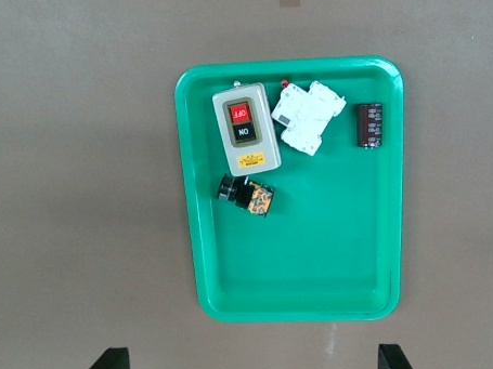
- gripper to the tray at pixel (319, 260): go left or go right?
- right
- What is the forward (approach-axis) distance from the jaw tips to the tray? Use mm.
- 391 mm
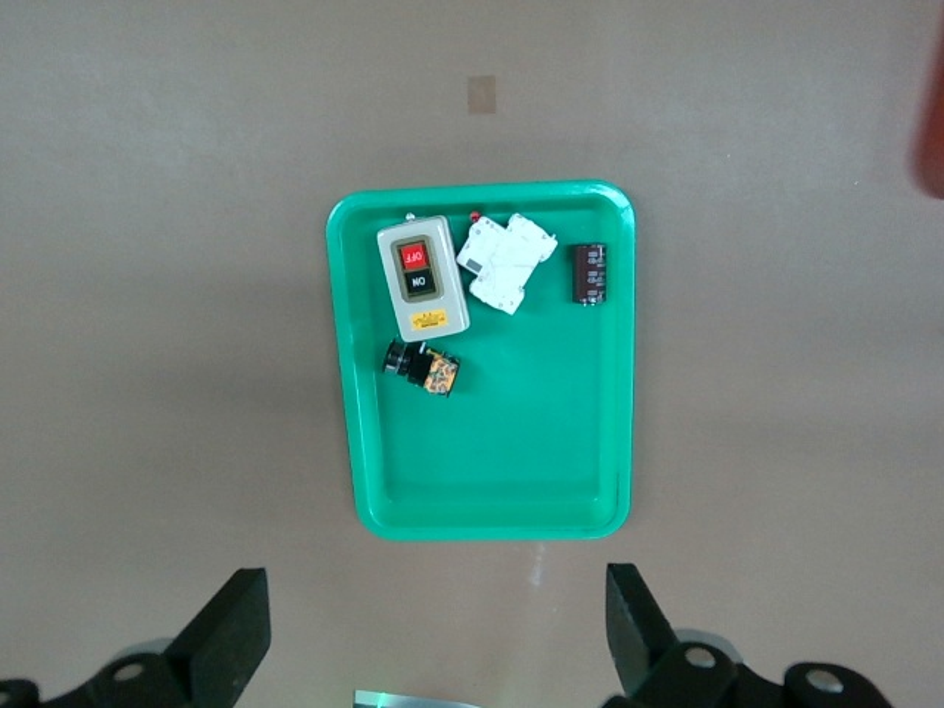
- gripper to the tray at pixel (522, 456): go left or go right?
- right
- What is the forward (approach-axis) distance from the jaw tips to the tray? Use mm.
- 390 mm
